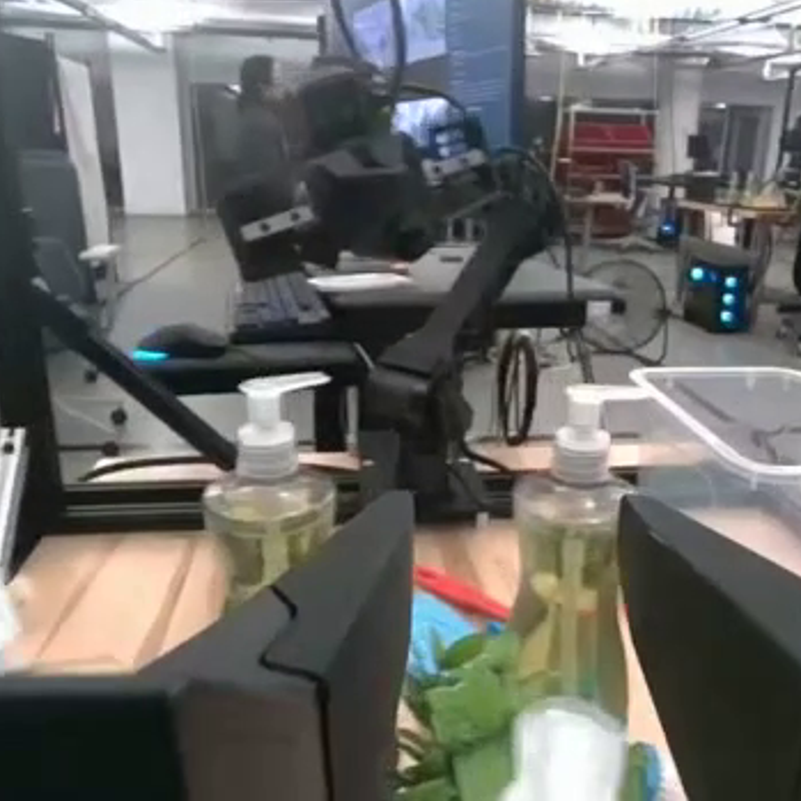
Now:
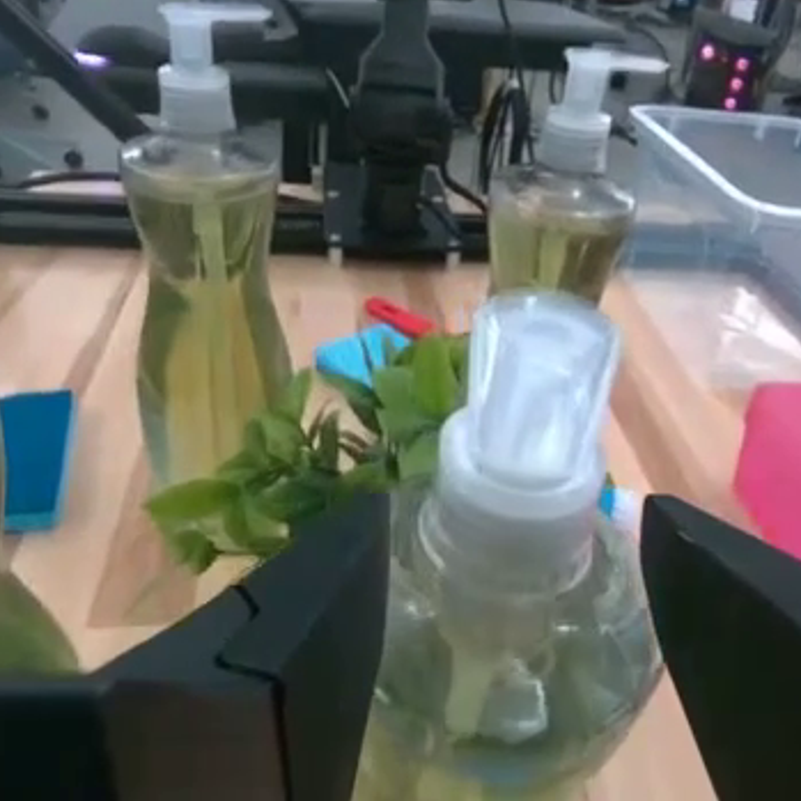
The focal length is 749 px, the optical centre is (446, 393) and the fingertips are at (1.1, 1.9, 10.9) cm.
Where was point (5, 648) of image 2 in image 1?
out of view
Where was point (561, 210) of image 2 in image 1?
[577, 518]
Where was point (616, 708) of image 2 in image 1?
out of view
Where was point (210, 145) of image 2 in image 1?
[278, 488]
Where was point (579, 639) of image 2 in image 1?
out of view
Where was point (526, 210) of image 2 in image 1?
[547, 518]
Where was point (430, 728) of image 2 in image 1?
out of view
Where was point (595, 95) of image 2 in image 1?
[593, 420]
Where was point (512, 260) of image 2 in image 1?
[539, 557]
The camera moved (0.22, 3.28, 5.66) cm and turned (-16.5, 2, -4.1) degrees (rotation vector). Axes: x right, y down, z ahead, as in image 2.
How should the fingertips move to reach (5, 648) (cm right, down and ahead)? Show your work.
Match in image 1: out of view, so can't triangulate
Estimated depth ~ 19.3 cm
Right of the camera ~ -11.5 cm
Down from the camera ~ 6.7 cm
Offset = (right, down, depth) - fingertips = (-11.5, 6.7, 19.3) - (1.1, 1.9, 10.9) = (-12.6, 4.8, 8.4) cm
If I closed now, would that point be between the fingertips? no
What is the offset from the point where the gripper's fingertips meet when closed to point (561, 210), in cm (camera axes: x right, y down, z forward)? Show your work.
Match in image 1: (577, 518)
Lens distortion: small
With the camera's turn undone = (577, 518) rotated by (16.5, -2, 4.1) degrees = (548, 309)
Shift in y = 309 - 210 = 99 px
Pixels from centre = 309 - 393 = -84 px
Depth = (focal length * move down - pixels from centre * move ahead) / shift = (749 * 3.28 - (-84) * 5.66) / 99 = (2456.72 - (-475.44)) / 99 = 2932.16 / 99 = 29.6 cm
Right of the camera = (x - centre x) * depth / focal length = (561 - 446) * 29.6 / 749 = 4.5 cm
Down from the camera = (y - centre y) * depth / focal length = (210 - 393) * 29.6 / 749 = -7.2 cm
Offset = (right, down, depth) - fingertips = (4.5, -7.2, 29.6) - (1.1, 1.9, 10.9) = (3.4, -9.1, 18.7) cm
If I closed now, would that point be between the fingertips? no
